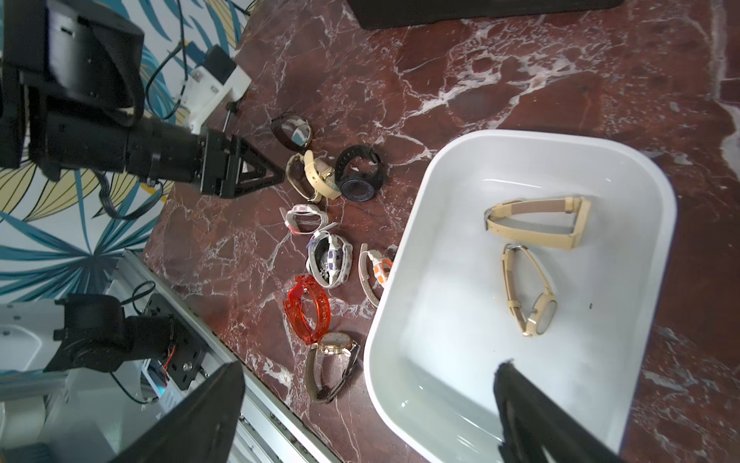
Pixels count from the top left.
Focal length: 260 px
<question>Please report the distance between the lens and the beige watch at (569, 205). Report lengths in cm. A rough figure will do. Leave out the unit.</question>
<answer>23</answer>
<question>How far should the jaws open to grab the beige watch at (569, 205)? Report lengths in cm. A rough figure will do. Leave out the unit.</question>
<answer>4</answer>
